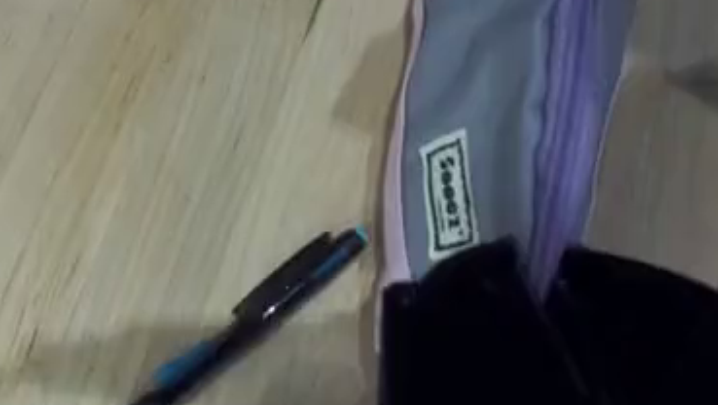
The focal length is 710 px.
**What distance separates pixel (619, 248) from pixel (366, 22)?
[a] 14.3 cm
[b] 23.4 cm
[c] 38.4 cm
[d] 8.7 cm**
a

**How far does the camera sit from pixel (619, 248)?
[a] 28.9 cm
[b] 19.0 cm**
a

**What depth does the camera see pixel (362, 174) at?
[a] 12.8 cm
[b] 8.5 cm
[c] 28.7 cm
[d] 19.1 cm**
c

**From the camera, how far is pixel (67, 228)?
[a] 44.5 cm
[b] 16.5 cm
[c] 27.1 cm**
c

**Please report the distance between the lens and pixel (366, 22).
[a] 15.4 cm
[b] 30.7 cm**
b

